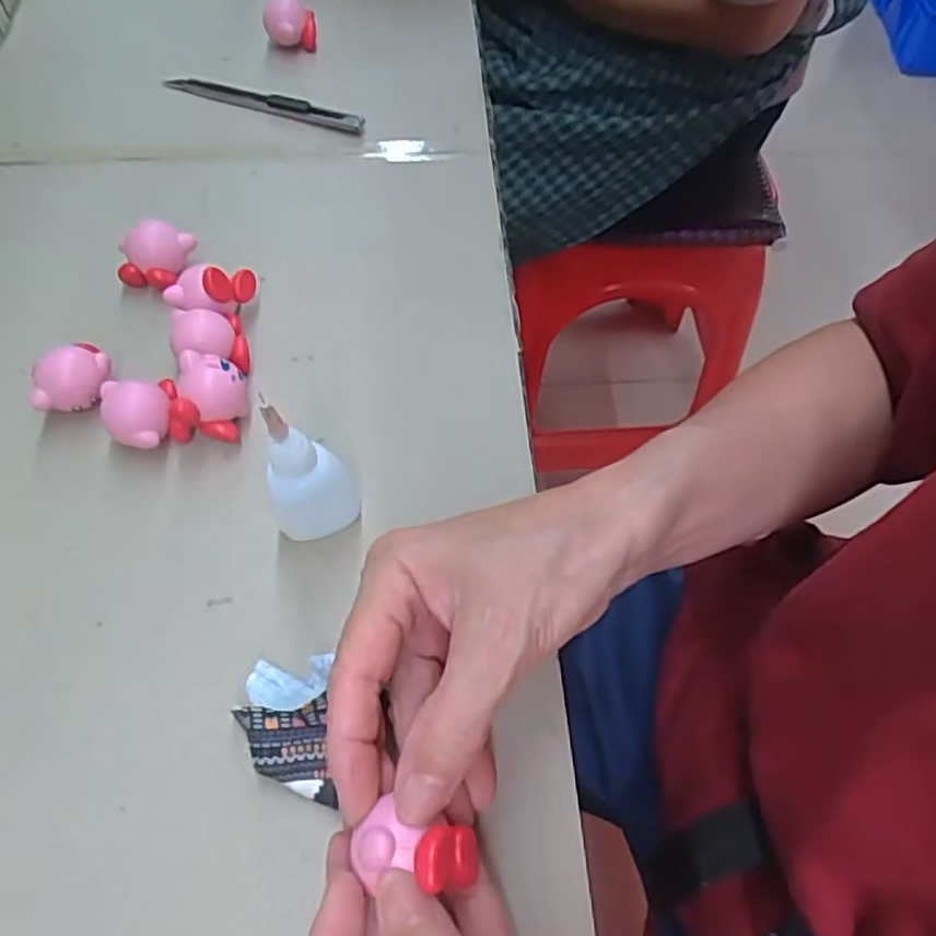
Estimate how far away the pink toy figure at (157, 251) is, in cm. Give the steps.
Opposite edges: (169, 223), (136, 288)
Real span across the line of sight ≈ 3.8 cm
Span in pixels = sqrt((169 - 136)^2 + (288 - 223)^2) = 73 px
Focal length ≈ 750 px
Depth = focal length * real span / span in pixels = 750 * 3.8 / 73 = 39.0 cm
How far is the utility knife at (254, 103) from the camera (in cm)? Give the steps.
Opposite edges: (171, 78), (364, 126)
Real span across the line of sight ≈ 12.5 cm
Span in pixels = sqrt((364 - 171)^2 + (126 - 78)^2) = 199 px
Depth = focal length * real span / span in pixels = 750 * 12.5 / 199 = 47.1 cm
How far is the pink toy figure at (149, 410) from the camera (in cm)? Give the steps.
Opposite edges: (100, 414), (199, 414)
Real span across the line of sight ≈ 4.5 cm
Span in pixels = 199 - 100 = 99 px
Depth = focal length * real span / span in pixels = 750 * 4.5 / 99 = 34.1 cm
